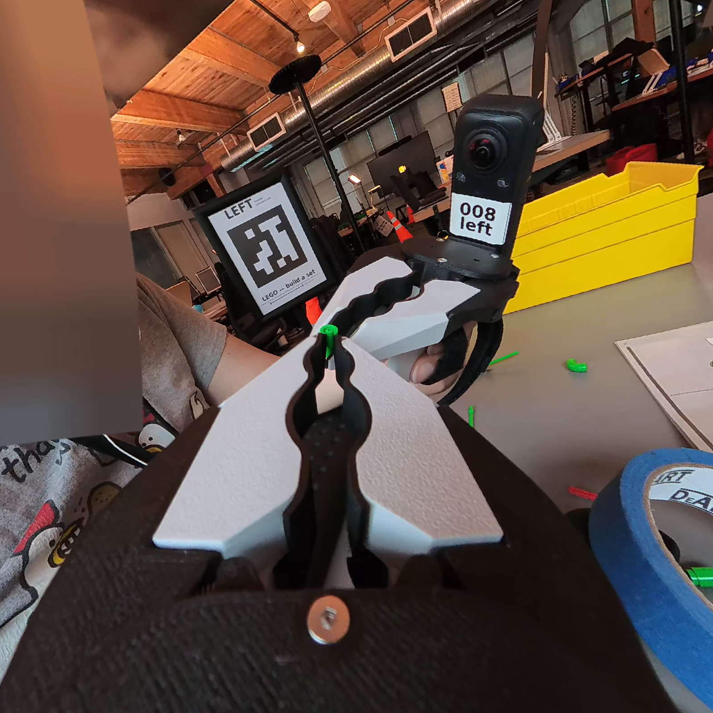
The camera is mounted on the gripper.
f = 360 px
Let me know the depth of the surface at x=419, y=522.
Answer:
6.6 cm
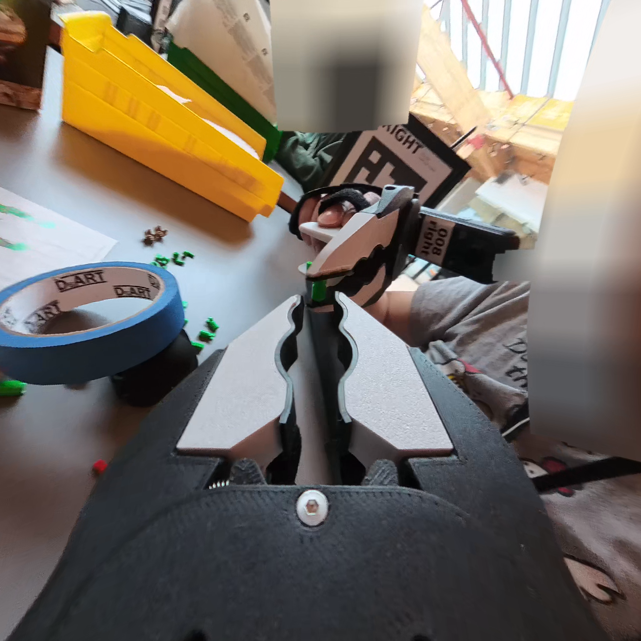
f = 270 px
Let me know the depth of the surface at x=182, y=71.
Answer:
60.4 cm
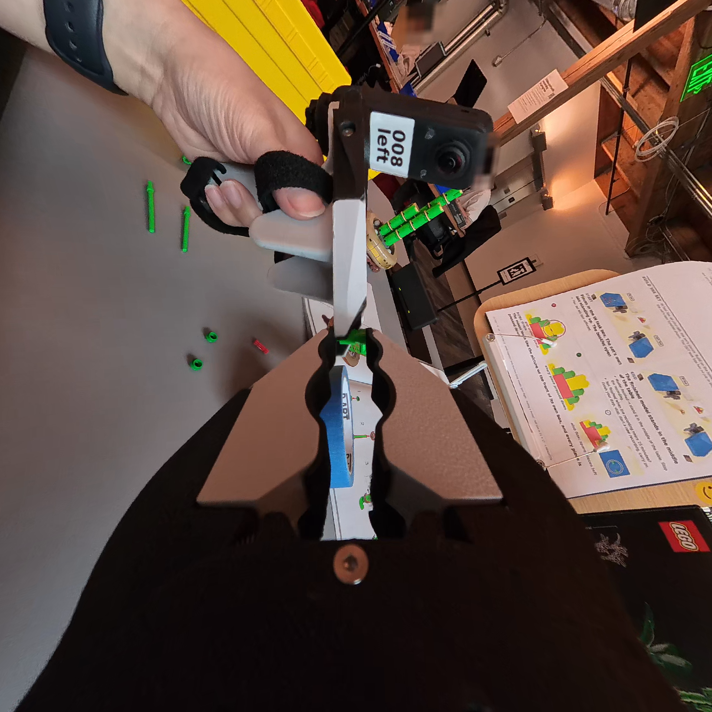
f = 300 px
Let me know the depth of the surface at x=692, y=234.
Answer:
471.1 cm
